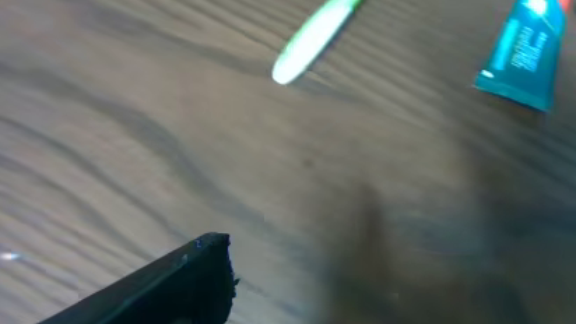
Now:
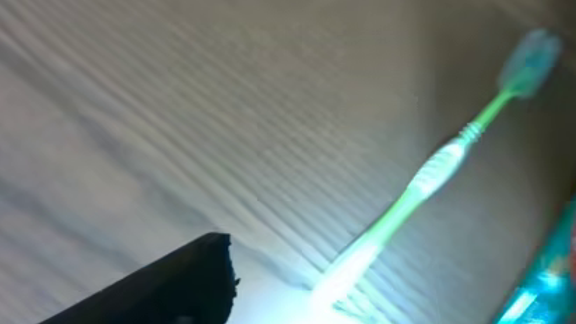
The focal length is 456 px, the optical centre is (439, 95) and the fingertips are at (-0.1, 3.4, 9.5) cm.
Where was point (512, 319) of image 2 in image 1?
[505, 51]
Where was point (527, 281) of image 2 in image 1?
[514, 11]
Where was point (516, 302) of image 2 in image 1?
[506, 33]
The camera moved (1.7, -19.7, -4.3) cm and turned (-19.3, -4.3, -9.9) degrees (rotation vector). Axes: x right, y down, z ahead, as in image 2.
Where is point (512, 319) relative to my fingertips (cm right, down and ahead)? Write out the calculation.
Match in image 1: (505, 51)
Lens distortion: small
Without the rotation = (505, 51) rotated by (19.3, 4.3, 9.9) degrees = (570, -100)
Disparity in y = -100 − 319 = -419 px
Pixels from centre = -100 − 95 = -195 px
Depth = (focal length × move down − pixels from centre × move ahead) / disparity = (456 × (-19.7) − (-195) × (-4.3)) / (-419) = (-8983.2 − 838.5) / (-419) = -9821.7 / (-419) = 23.4 cm
Right of the camera = (x − centre x) × depth / focal length = (512 − 439) × 23.4 / 456 = 3.7 cm
Down from the camera = (y − centre y) × depth / focal length = (319 − 95) × 23.4 / 456 = 11.5 cm
Offset = (right, down, depth) − fingertips = (3.7, 11.5, 23.4) − (-0.1, 3.4, 9.5) = (3.8, 8.1, 13.9) cm
Between the fingers? no
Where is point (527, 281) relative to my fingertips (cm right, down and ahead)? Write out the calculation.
Match in image 1: (514, 11)
Lens distortion: small
Without the rotation = (514, 11) rotated by (19.3, 4.3, 9.9) degrees = (592, -147)
Disparity in y = -147 − 281 = -428 px
Pixels from centre = -147 − 95 = -242 px
Depth = (focal length × move down − pixels from centre × move ahead) / disparity = (456 × (-19.7) − (-242) × (-4.3)) / (-428) = (-8983.2 − 1040.6) / (-428) = -10023.8 / (-428) = 23.4 cm
Right of the camera = (x − centre x) × depth / focal length = (527 − 439) × 23.4 / 456 = 4.5 cm
Down from the camera = (y − centre y) × depth / focal length = (281 − 95) × 23.4 / 456 = 9.5 cm
Offset = (right, down, depth) − fingertips = (4.5, 9.5, 23.4) − (-0.1, 3.4, 9.5) = (4.6, 6.1, 13.9) cm
Between the fingers? no
